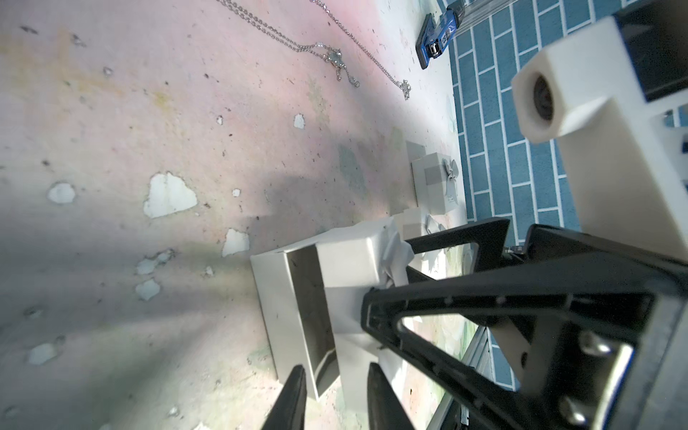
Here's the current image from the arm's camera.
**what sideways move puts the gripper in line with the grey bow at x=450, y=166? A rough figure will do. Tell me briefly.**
Just about 16 cm to the right.

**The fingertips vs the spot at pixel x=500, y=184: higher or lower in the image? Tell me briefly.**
In the image, the fingertips appear lower than the spot at pixel x=500, y=184.

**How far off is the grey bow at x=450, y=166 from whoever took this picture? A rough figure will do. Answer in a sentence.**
It's 33 cm away.

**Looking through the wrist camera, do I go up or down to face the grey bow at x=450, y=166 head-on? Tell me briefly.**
Up, toward the grey bow at x=450, y=166.

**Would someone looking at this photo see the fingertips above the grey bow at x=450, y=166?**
No.

